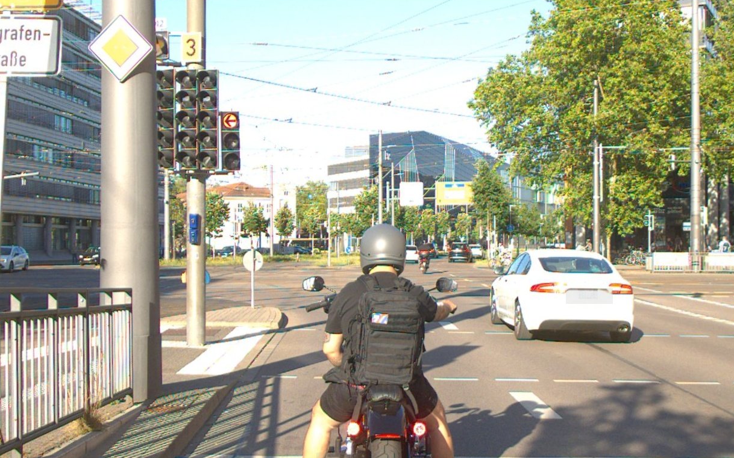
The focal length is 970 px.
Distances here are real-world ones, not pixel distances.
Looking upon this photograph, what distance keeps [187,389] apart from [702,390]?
18.0ft

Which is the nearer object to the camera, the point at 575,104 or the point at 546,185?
the point at 575,104

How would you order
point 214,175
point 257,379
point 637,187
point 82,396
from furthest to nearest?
point 637,187 → point 214,175 → point 257,379 → point 82,396

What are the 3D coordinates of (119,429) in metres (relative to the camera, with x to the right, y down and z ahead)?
(-1.83, 1.41, 7.17)

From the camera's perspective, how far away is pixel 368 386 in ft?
17.0

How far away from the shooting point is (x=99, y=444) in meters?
6.61

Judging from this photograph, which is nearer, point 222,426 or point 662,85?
point 222,426

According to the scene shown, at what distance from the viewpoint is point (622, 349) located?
14.6 meters

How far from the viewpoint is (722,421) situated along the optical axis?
8.60m

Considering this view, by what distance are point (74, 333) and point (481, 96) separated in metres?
60.4

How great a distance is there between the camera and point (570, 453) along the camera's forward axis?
721cm

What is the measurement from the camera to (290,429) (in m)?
8.05

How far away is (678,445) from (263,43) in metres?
15.5

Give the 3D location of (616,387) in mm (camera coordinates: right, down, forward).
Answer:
(2694, 1632, 10462)

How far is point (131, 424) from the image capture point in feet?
24.5

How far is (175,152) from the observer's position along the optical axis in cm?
1362

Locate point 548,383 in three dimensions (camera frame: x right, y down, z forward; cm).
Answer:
(201, 163, 1072)

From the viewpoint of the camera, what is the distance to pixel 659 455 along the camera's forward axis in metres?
7.17

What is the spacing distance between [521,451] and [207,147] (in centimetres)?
774

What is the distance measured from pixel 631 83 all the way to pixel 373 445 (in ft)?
194

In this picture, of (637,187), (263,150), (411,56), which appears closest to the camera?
(411,56)

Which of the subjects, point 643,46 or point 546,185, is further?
point 546,185

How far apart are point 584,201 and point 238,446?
61.5 m
